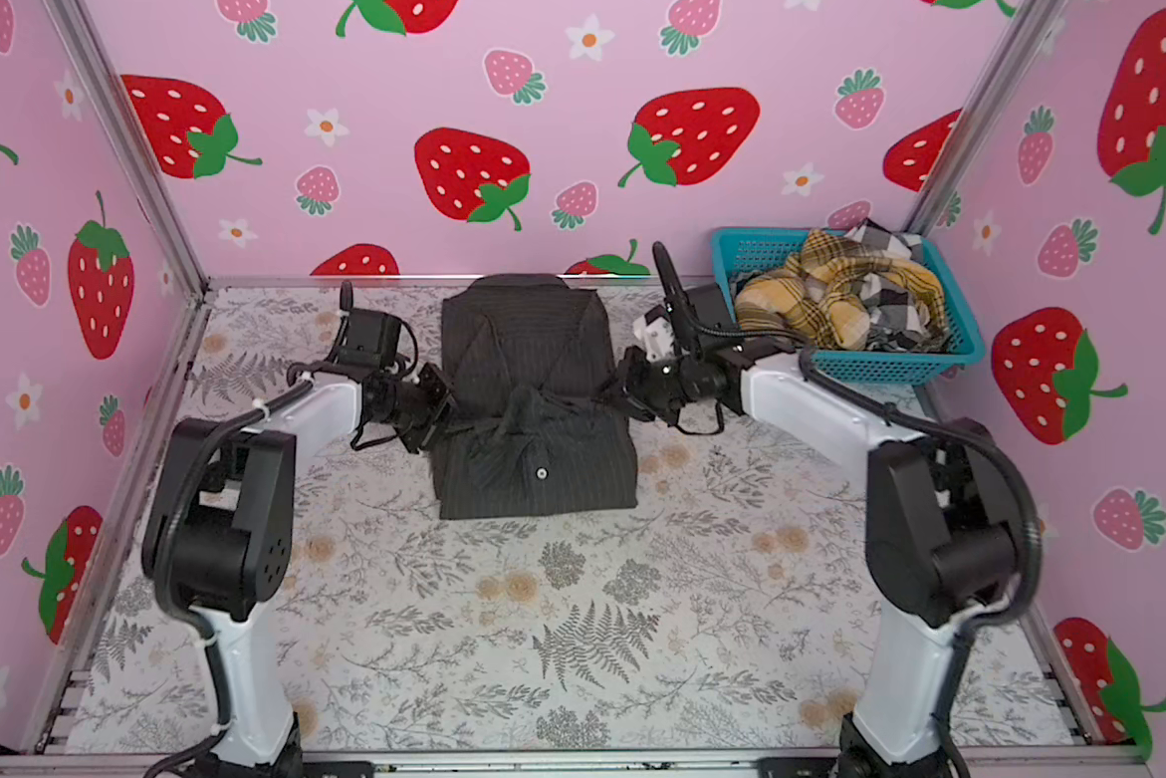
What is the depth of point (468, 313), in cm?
117.5
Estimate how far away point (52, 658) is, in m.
0.886
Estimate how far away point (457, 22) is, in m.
0.933
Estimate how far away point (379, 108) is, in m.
1.032
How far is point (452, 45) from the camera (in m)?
0.947
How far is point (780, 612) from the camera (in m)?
0.885
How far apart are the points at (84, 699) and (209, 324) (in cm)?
56.9
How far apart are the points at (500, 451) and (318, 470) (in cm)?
26.2
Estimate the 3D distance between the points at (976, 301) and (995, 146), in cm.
21.7
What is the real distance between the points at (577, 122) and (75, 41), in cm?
65.8
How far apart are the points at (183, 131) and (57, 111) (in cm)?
17.1
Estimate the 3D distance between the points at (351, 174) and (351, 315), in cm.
37.1
